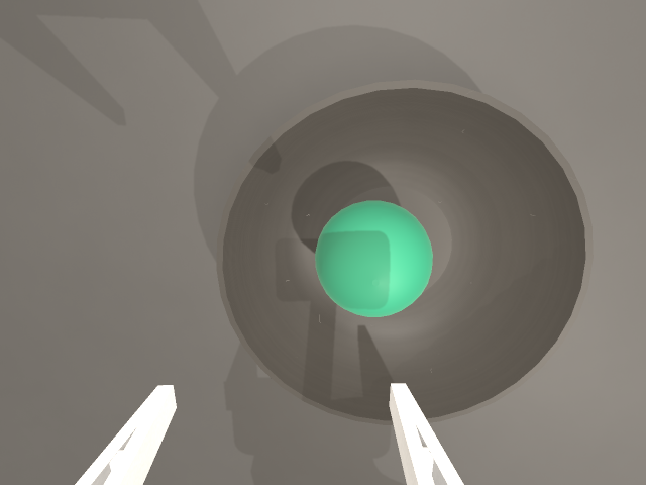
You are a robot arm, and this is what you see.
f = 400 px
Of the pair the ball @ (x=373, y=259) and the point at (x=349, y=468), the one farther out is the point at (x=349, y=468).
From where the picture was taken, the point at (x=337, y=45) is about 19.6cm away.
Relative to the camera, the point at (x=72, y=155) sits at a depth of 22.4cm.
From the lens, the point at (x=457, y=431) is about 26.6cm away.
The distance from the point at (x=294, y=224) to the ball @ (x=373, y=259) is 6.4cm.
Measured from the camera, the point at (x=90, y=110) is 21.5cm away.
